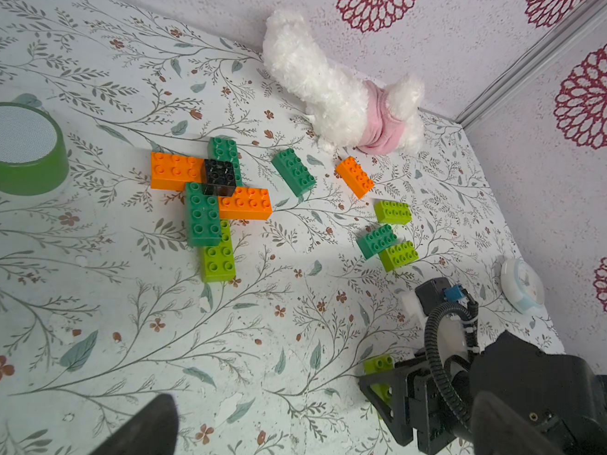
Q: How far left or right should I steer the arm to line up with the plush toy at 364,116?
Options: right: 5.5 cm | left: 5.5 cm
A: right: 5.5 cm
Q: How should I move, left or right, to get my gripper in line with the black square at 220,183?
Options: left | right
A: left
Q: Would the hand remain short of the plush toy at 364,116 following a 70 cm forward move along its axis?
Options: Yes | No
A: No
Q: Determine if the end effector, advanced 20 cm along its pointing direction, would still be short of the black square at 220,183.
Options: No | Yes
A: Yes
